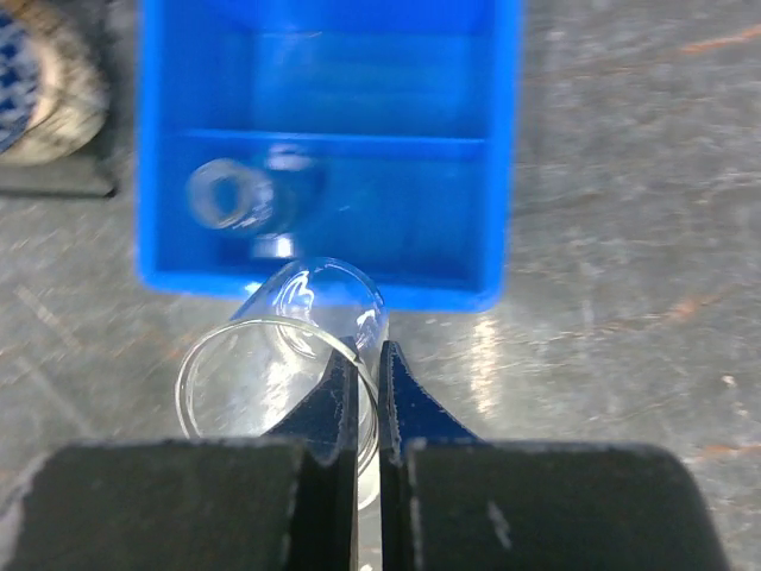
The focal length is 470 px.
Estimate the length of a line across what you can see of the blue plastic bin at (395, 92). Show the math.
True span ≈ 19.6 cm
Opposite edges: (139, 150), (510, 155)
Span in pixels = √((510 - 139)² + (155 - 150)²) = 371 px
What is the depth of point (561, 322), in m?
0.317
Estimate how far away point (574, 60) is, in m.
0.303
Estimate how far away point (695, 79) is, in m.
0.297
